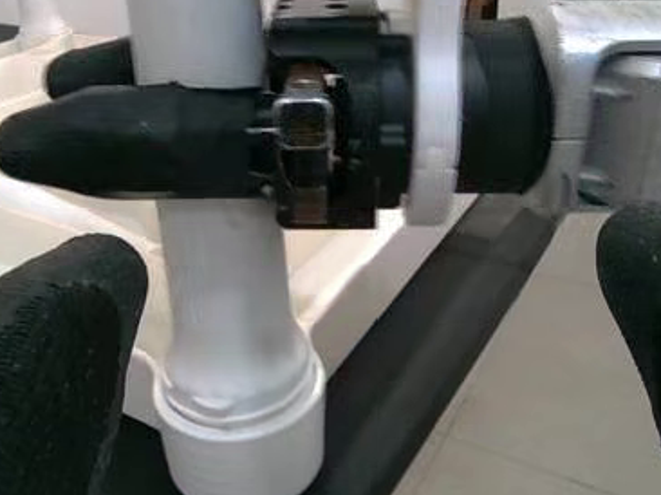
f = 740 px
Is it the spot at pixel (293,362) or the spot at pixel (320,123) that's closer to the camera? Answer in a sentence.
Of the spot at pixel (293,362) and the spot at pixel (320,123), the lower depth value goes to the spot at pixel (320,123).
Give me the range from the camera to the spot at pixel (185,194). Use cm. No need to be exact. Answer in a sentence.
The spot at pixel (185,194) lies at roughly 18 centimeters from the camera.
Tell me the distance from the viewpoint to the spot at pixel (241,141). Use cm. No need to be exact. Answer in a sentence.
The spot at pixel (241,141) lies at roughly 17 centimeters from the camera.
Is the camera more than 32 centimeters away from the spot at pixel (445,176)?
No
